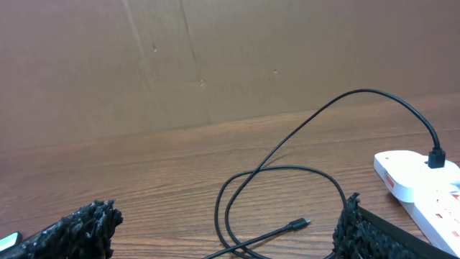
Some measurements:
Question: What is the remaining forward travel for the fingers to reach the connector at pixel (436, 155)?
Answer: Around 15 cm.

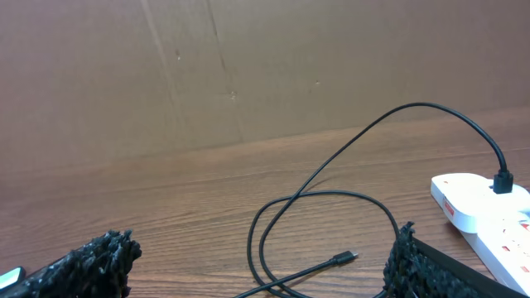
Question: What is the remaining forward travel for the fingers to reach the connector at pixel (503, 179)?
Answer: Around 15 cm.

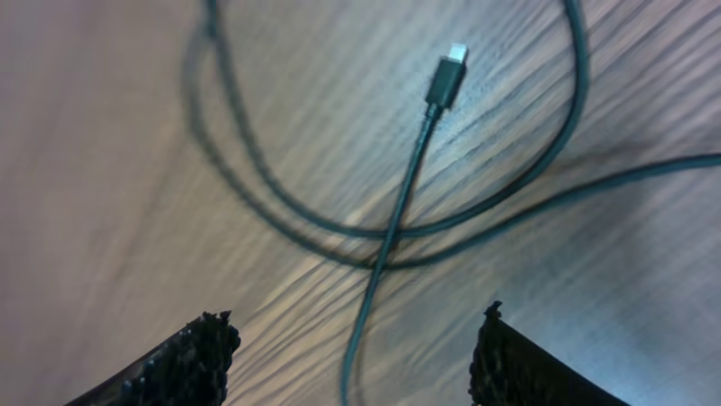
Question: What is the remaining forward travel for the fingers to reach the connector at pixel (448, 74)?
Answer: Around 10 cm.

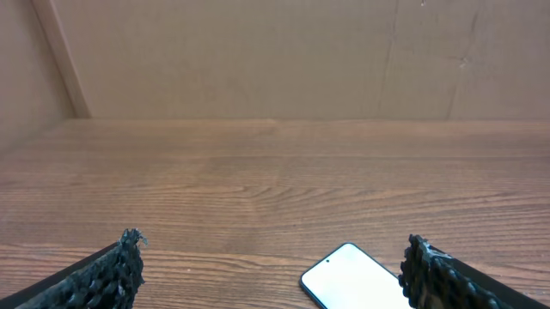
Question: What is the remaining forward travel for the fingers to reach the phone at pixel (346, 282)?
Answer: Around 11 cm.

